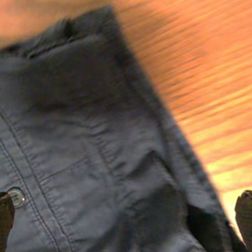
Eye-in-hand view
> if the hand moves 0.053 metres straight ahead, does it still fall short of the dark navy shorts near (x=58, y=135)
Yes.
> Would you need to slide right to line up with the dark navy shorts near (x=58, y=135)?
No.
